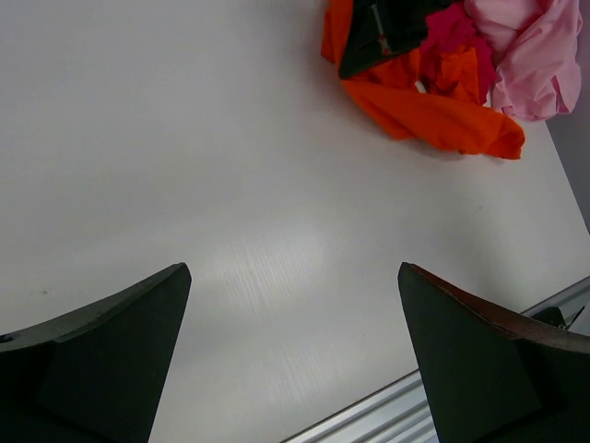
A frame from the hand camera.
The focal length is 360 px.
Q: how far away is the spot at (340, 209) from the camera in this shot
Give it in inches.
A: 20.1
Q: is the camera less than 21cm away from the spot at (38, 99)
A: No.
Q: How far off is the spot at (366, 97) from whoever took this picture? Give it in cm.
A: 49.0
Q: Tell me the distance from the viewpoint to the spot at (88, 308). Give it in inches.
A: 3.7
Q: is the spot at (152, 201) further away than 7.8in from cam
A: Yes.
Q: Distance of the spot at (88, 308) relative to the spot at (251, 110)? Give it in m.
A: 0.437
